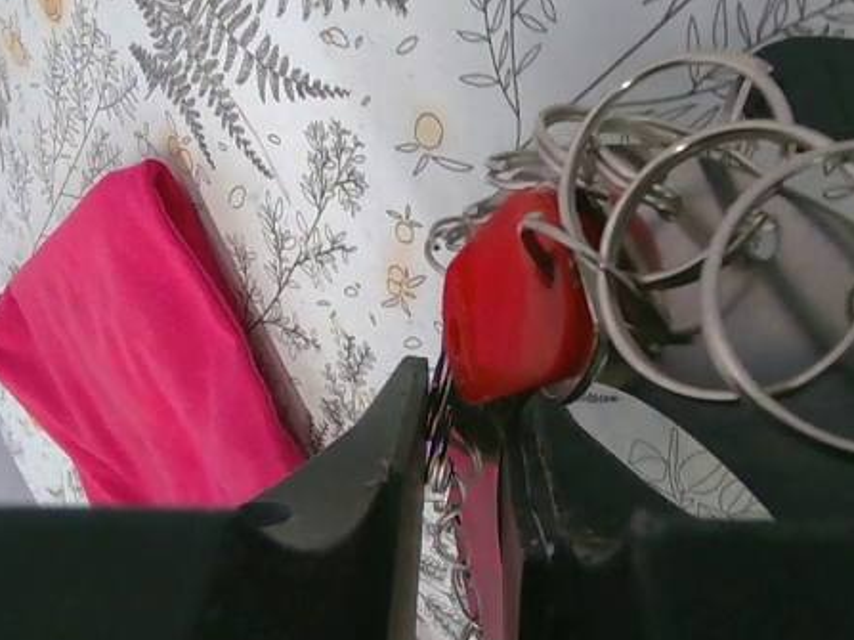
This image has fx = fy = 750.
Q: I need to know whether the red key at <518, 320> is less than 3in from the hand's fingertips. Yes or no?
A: Yes
